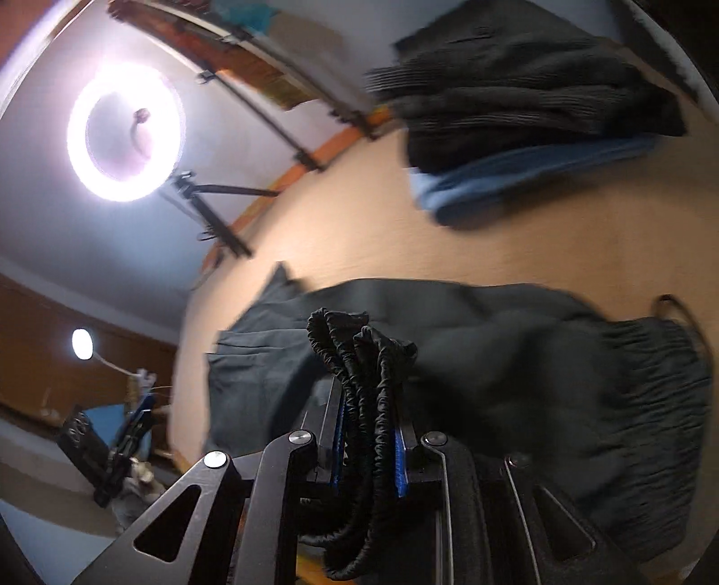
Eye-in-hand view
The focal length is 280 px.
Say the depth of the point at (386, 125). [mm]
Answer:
302 millimeters
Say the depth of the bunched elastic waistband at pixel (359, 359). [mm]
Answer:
109 millimeters
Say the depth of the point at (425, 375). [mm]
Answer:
138 millimeters
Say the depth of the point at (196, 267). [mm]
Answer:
798 millimeters
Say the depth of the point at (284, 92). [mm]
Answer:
286 millimeters
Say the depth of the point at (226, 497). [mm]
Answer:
56 millimeters
